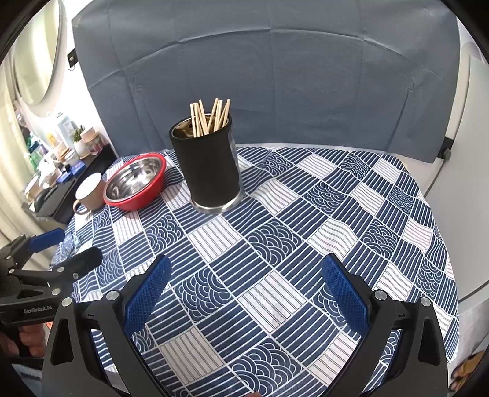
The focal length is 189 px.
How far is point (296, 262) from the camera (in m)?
0.278
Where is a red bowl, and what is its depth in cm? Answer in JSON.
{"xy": [136, 181], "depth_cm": 42.6}
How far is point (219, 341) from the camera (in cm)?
20.8
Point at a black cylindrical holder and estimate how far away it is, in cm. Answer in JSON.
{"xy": [211, 171], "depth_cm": 29.8}
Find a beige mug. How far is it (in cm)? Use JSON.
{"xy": [88, 192], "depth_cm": 36.2}
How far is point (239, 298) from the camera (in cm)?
25.0
